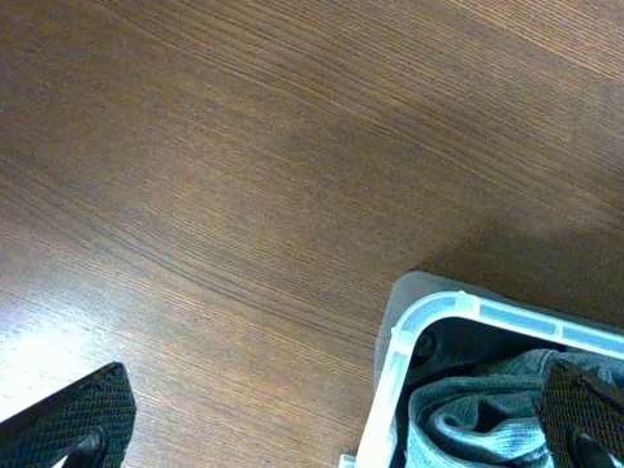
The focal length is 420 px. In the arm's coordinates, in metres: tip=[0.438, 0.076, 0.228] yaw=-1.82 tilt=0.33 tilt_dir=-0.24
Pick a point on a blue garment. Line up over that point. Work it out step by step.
Blue garment: pixel (473, 421)
Going straight down, the gripper lands at: (340, 239)
Gap right in the image: about 0.068 m
Gap up in the image: about -0.073 m
Image right, in the arm's axes = (cos(yaw), sin(yaw)) = (cos(-1.82), sin(-1.82)) = (-0.247, -0.969)
Image up, in the arm's axes = (-sin(yaw), cos(yaw)) = (0.969, -0.247)
Move = gap right * image right + gap up * image up = 0.068 * (-0.247, -0.969) + (-0.073) * (0.969, -0.247) = (-0.088, -0.048) m
Target = tip + move = (0.438, 0.076) + (-0.088, -0.048) = (0.350, 0.028) m
Distance to move = sqrt((-0.088)^2 + (-0.048)^2) = 0.100 m
Already lined up (within 0.02 m)? 0.100 >= 0.02, so no
